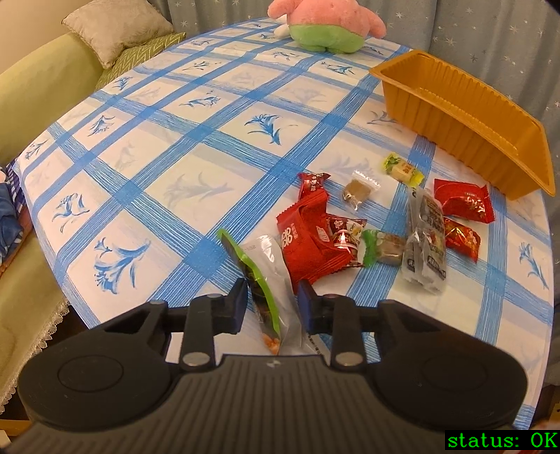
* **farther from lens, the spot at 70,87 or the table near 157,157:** spot at 70,87
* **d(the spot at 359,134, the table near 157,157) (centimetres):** 23.5
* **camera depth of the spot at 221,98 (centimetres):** 34.0
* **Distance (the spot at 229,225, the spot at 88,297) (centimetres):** 14.0
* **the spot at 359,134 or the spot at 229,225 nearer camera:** spot at 229,225
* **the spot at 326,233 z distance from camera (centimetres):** 18.7
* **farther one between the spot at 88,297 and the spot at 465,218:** spot at 465,218
